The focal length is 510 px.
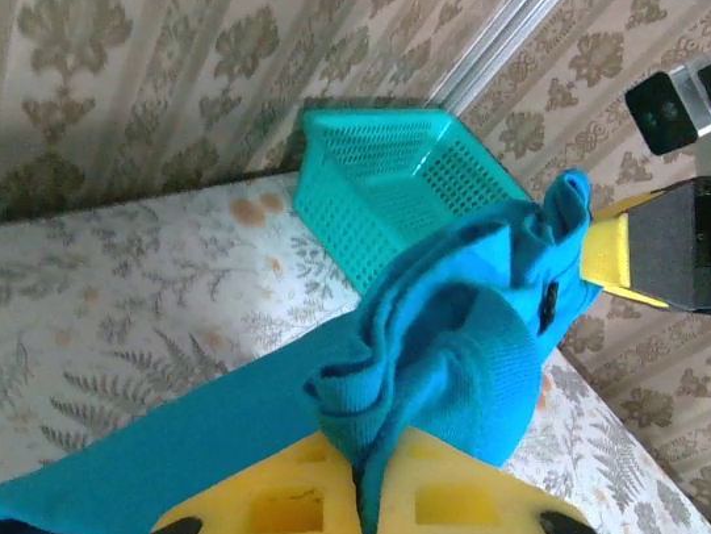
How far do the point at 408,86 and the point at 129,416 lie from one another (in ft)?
1.741

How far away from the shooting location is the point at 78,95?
345 millimetres

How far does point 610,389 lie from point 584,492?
0.802ft

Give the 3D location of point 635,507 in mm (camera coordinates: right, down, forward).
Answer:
(340, 291, 609)

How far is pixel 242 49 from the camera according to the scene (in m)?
0.417

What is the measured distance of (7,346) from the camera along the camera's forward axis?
327 millimetres

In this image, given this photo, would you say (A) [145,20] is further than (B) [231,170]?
No

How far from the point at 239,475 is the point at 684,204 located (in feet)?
0.793

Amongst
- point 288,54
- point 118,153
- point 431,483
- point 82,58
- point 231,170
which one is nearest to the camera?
point 431,483

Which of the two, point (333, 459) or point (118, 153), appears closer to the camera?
point (333, 459)

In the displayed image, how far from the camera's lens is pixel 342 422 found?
79 millimetres

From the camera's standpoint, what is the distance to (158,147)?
44.4cm

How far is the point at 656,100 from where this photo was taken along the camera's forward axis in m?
0.263

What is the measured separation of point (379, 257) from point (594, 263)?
11.11 inches

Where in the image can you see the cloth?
(461,336)

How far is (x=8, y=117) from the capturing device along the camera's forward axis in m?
0.323

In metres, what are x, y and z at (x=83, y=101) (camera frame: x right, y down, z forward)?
(-0.188, -0.114, 0.353)

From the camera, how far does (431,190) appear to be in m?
0.793
